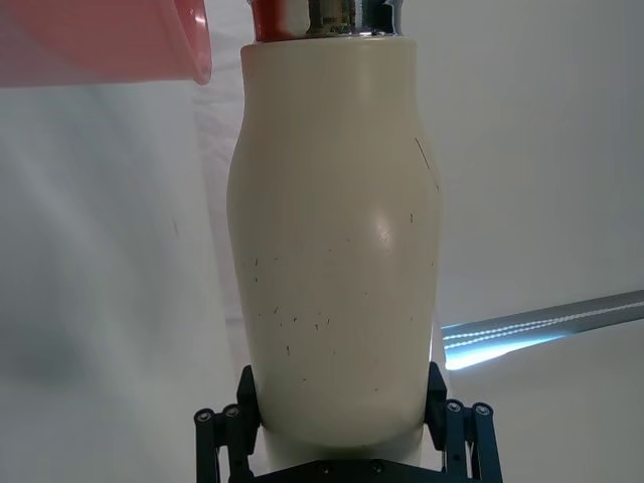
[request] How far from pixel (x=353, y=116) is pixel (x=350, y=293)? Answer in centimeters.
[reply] 4.6 centimeters
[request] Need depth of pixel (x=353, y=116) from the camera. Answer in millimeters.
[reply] 94 millimeters
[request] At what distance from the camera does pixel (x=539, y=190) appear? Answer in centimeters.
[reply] 77.9 centimeters
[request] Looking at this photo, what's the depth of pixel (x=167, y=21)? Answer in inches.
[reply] 3.3 inches
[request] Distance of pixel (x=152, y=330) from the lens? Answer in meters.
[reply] 0.265 meters
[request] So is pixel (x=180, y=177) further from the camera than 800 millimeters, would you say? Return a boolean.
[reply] False
